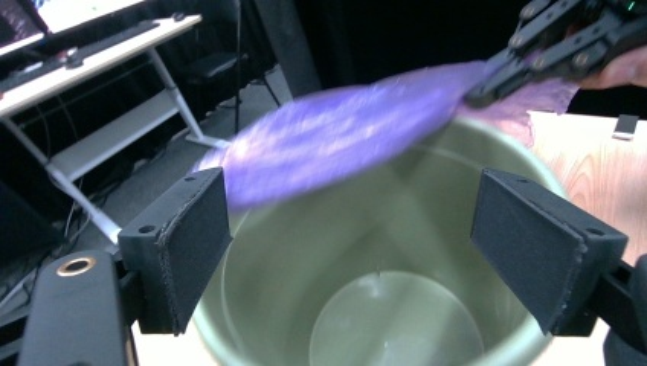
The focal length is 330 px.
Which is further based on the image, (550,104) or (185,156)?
(185,156)

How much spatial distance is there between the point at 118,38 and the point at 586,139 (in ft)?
5.99

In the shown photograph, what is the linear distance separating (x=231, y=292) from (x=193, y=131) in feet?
6.92

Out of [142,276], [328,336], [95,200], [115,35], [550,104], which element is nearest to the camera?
[142,276]

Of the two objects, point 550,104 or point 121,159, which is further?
point 121,159

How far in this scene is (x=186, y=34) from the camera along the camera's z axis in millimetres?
2086

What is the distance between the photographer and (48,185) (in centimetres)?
161.5

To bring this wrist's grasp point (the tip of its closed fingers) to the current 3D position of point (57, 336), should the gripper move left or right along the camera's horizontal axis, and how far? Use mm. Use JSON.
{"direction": "left", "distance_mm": 48}

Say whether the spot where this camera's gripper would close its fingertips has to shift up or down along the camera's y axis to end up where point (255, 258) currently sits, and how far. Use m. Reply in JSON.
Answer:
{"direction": "down", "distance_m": 0.052}

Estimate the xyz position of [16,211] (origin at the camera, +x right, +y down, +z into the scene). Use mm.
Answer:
(-1257, 115, 1343)

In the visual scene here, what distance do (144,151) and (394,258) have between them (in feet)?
7.22

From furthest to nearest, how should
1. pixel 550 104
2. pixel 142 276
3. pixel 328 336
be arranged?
pixel 328 336, pixel 550 104, pixel 142 276

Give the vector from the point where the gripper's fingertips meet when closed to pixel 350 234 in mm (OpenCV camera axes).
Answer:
(16, 42, 208)

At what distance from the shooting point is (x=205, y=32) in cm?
215.1

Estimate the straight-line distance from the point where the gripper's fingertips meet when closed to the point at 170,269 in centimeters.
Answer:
6.2

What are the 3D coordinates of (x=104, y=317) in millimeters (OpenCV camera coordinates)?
(-34, 21, 51)

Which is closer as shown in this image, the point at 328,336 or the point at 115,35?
the point at 328,336

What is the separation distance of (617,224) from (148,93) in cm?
221.0

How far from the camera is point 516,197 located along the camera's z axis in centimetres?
8.2

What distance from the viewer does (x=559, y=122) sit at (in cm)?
50.6

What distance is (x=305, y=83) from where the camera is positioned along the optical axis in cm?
164.7

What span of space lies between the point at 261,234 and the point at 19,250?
5.833 feet

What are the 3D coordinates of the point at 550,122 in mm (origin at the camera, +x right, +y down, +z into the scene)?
(353, -94, 512)

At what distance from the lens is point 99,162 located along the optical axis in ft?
5.71

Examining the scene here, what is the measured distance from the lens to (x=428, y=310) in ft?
1.03

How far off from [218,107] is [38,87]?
50.30 inches

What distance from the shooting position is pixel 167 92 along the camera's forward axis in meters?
2.01
